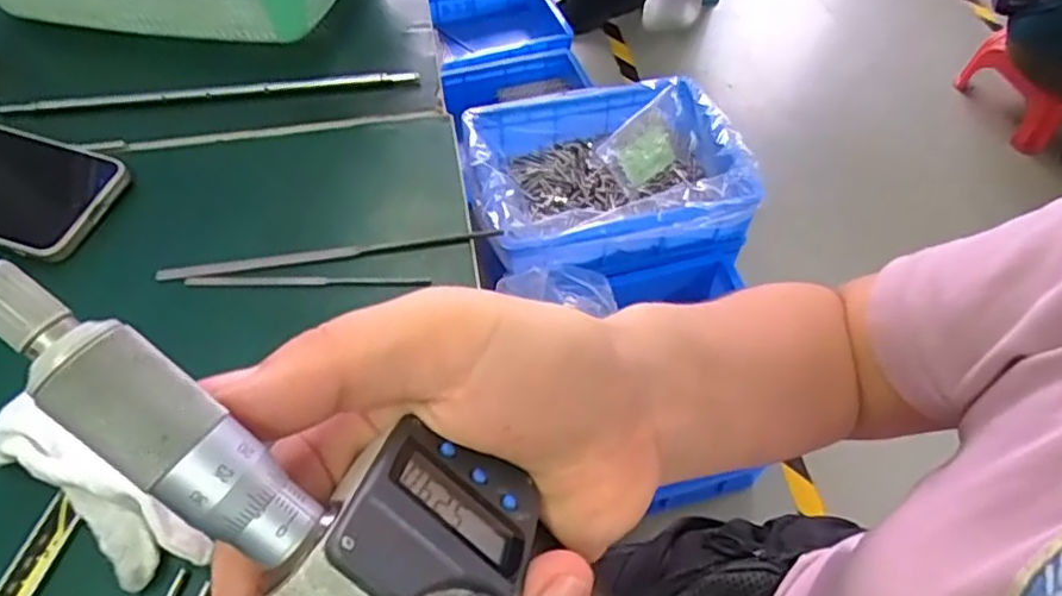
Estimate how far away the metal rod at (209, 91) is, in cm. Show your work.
Opposite edges: (0, 109), (420, 76)
True size ≈ 30.0 cm
Size in the image = √((420 − 0)² + (109 − 76)²) = 421 px
Focal length ≈ 710 px
Depth = focal length × true size / size in the image = 710 × 30.0 / 421 = 50.6 cm
